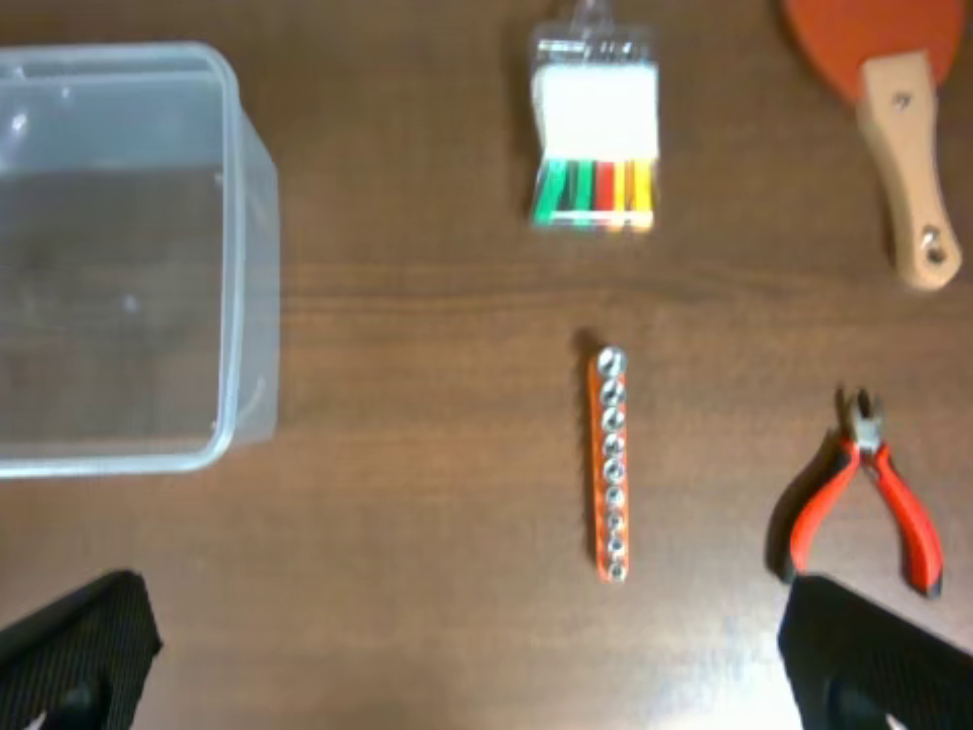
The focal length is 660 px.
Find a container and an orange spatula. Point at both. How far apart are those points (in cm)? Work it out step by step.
Container: pixel (49, 254), depth: about 38.6 cm
Orange spatula: pixel (878, 43), depth: about 36.7 cm
Difference across the image: about 49.3 cm
Depth difference = 38.6 - 36.7 = 1.9 cm
Total distance = sqrt(difference across the image^2 + depth difference^2) = sqrt(49.3^2 + 1.9^2) = 49.3 cm
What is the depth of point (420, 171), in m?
0.382
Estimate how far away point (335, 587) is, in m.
0.358
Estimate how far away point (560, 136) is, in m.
0.343
